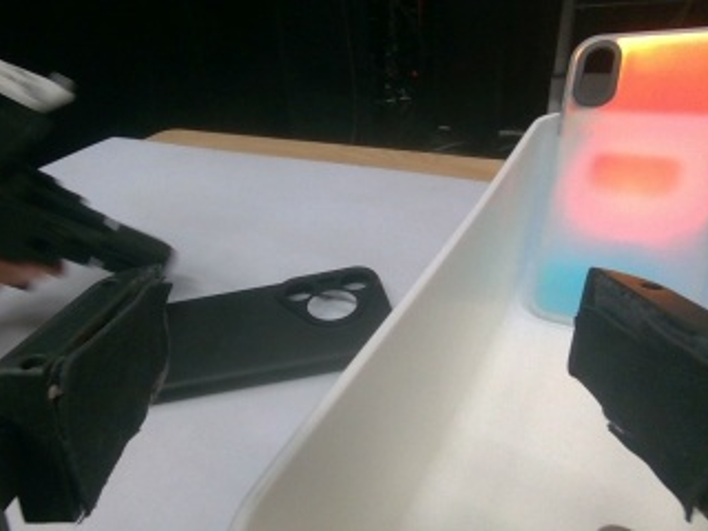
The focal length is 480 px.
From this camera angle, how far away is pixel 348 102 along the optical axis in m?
1.542

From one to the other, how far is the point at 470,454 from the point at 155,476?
0.136 metres

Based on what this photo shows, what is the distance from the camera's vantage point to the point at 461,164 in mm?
504

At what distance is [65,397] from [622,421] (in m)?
0.088

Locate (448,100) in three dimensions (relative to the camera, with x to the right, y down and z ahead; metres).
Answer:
(0.372, -0.658, 1.946)

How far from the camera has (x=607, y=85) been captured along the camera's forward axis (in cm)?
24.9

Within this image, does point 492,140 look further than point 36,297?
Yes

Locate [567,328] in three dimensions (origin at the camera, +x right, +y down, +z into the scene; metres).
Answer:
(0.112, 0.033, 0.261)

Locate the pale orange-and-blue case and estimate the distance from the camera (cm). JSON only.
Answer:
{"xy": [653, 167], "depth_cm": 24.5}

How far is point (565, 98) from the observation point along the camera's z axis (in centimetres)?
25.8

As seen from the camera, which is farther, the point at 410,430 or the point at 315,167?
the point at 315,167

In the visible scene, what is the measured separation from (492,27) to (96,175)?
1.414 m

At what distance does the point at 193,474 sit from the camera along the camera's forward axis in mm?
205

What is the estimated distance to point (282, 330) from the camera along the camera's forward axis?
0.870 ft

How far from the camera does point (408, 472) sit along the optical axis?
17.4 centimetres

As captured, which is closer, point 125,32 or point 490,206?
point 490,206

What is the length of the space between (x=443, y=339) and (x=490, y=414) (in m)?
0.064

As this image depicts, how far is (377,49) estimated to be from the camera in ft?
5.775
